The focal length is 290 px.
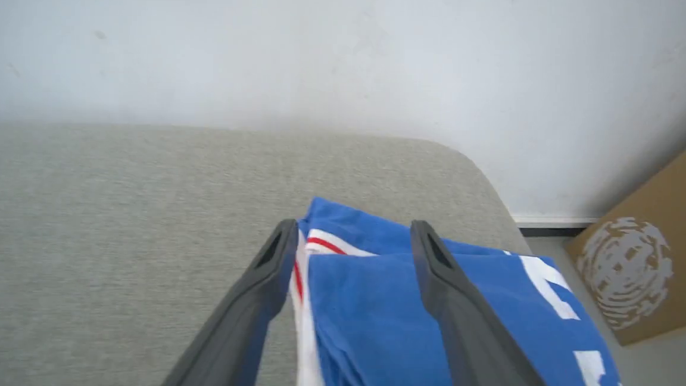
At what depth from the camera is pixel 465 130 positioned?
46.6cm

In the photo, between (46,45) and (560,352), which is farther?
(46,45)

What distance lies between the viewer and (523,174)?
54.7cm

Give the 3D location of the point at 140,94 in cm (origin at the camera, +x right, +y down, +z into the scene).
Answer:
(-26.6, -13.0, 38.9)

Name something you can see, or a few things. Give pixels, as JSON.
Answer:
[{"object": "brown cardboard box", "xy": [677, 246]}]

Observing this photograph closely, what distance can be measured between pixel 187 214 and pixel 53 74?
0.318m

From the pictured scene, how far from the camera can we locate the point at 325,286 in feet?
0.587

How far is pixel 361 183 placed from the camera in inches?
11.33

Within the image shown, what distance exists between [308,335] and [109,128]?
30.1cm

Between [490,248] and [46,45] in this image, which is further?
[46,45]

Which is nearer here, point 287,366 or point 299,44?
point 287,366

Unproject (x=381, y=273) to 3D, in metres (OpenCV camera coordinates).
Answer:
(0.024, 0.051, 0.187)

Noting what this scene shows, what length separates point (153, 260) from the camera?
0.202 m

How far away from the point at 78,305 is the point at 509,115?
0.533 m

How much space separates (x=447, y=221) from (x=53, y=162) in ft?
1.176

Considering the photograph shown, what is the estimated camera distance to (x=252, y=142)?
31.6 centimetres

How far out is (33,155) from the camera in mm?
265

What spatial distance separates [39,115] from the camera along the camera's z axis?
0.401 meters
